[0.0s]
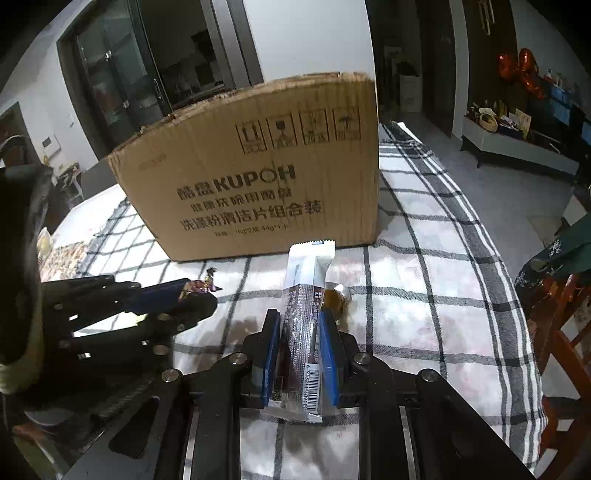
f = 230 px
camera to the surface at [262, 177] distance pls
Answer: 16.4 centimetres
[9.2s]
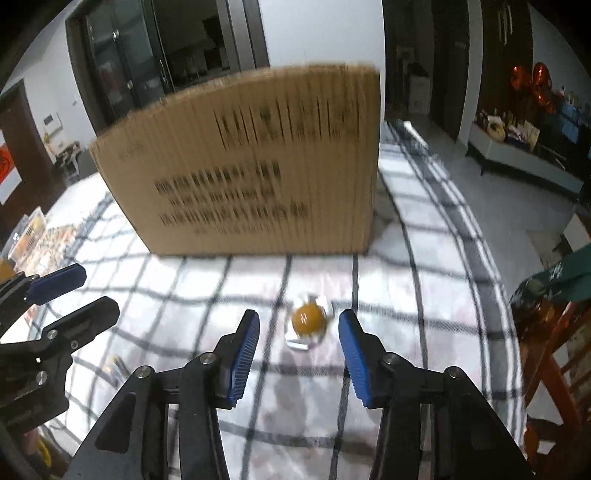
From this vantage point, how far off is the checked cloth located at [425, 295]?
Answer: 17.0 centimetres
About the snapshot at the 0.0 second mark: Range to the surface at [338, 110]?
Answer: 12.2 centimetres
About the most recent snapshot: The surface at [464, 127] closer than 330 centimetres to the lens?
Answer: yes
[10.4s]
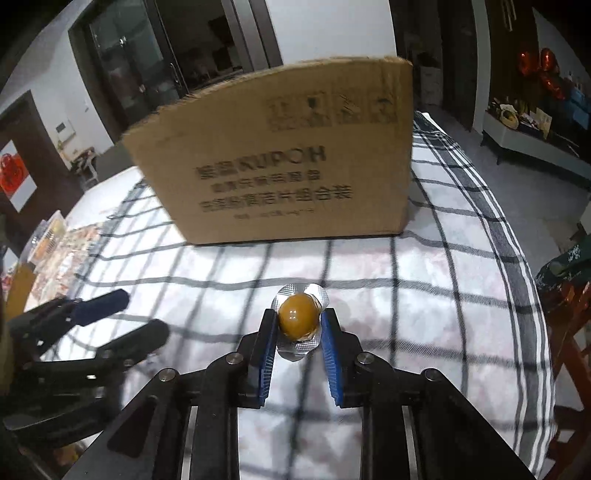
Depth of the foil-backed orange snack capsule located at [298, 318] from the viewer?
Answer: 11.8 centimetres
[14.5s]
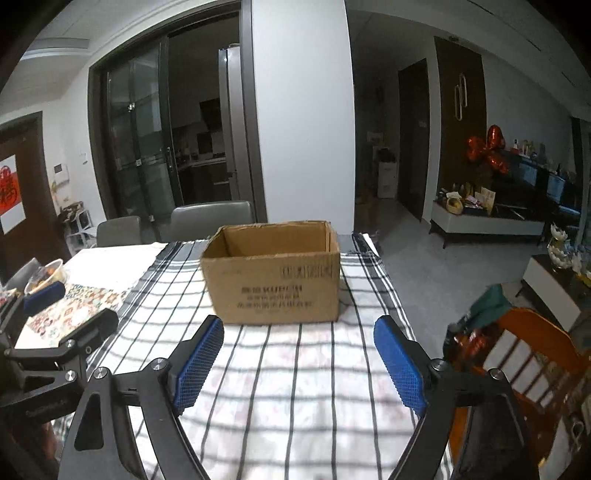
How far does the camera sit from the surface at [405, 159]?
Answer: 286.7 centimetres
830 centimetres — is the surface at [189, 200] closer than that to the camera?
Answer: yes
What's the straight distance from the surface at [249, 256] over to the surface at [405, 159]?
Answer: 320.4 centimetres
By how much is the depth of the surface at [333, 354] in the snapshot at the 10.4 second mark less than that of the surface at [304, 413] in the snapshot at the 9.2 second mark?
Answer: 4.5 centimetres
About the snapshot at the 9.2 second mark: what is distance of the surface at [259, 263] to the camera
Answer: 21.3 centimetres
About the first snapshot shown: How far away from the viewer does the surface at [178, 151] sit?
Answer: 14.4 centimetres
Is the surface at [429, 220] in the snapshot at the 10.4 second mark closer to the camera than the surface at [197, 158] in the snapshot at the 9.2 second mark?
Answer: no
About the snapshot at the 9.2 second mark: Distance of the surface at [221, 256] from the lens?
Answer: 22.5 centimetres
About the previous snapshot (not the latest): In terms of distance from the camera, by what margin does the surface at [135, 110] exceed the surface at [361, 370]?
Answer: 112.1 centimetres
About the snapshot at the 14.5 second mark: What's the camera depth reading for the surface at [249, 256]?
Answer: 51.3 centimetres
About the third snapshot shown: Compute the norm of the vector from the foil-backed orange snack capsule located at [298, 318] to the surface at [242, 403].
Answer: 5.8 centimetres
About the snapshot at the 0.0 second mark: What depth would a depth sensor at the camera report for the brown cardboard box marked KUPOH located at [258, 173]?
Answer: 16.1 centimetres
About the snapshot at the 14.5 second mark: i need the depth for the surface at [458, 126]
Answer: 167.7 centimetres
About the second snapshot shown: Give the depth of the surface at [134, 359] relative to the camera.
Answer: 15.9 centimetres
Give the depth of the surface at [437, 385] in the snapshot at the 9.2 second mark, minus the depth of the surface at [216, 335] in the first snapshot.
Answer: -12.5 centimetres
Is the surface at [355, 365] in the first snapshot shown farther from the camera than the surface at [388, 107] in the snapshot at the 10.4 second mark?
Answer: no
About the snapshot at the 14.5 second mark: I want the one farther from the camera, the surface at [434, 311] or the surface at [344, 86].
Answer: the surface at [434, 311]
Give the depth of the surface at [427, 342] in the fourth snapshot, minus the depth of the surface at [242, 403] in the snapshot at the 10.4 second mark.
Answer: 107.7 centimetres
